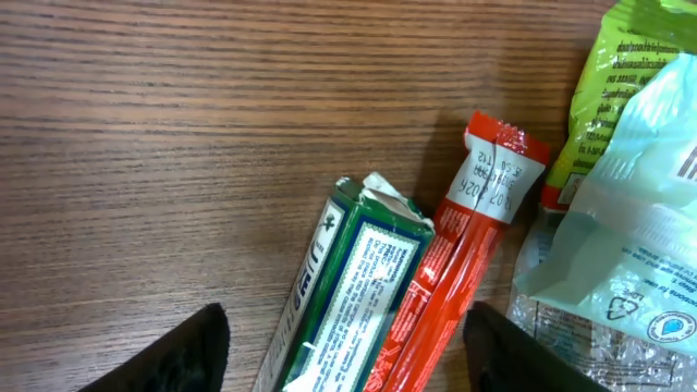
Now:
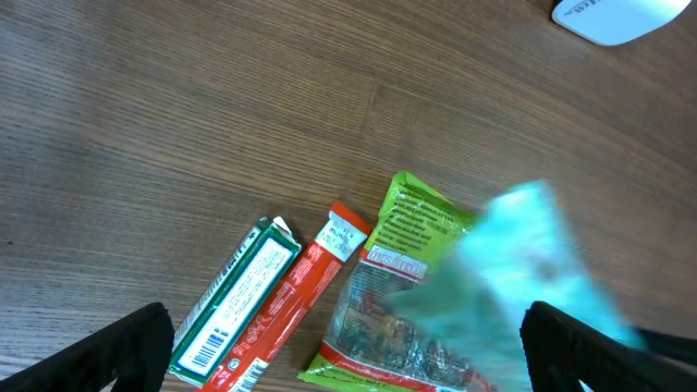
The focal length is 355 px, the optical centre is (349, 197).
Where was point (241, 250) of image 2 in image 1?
[316, 257]
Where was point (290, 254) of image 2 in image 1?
[415, 244]
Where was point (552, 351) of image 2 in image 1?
on the gripper
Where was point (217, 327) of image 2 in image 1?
out of view
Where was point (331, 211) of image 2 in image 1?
[468, 135]
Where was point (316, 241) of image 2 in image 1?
[452, 199]
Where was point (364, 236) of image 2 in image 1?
[540, 167]
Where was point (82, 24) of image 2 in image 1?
out of view
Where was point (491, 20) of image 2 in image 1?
out of view
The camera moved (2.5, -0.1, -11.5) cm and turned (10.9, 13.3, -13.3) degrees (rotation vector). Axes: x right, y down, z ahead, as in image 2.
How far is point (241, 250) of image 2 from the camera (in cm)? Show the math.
Match in image 1: (316, 257)
Lens distortion: small
Without the rotation = (316, 257) rotated by (-10.9, -13.3, 13.3) degrees = (203, 314)
Parallax in y = 314 - 250 = 64 px
Pixels from centre = 314 - 197 = 117 px
Depth = (focal length * move down - pixels from centre * move ahead) / parallax = (355 * (-0.1) - 117 * (-11.5)) / 64 = (-35.5 - (-1345.5)) / 64 = 1310 / 64 = 20.5 cm
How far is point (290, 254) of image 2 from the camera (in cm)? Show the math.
Match in image 1: (415, 244)
Lens distortion: small
Without the rotation = (415, 244) rotated by (-10.9, -13.3, 13.3) degrees = (312, 319)
Parallax in y = 319 - 254 = 65 px
Pixels from centre = 319 - 197 = 122 px
Depth = (focal length * move down - pixels from centre * move ahead) / parallax = (355 * (-0.1) - 122 * (-11.5)) / 65 = (-35.5 - (-1403)) / 65 = 1367.5 / 65 = 21.0 cm
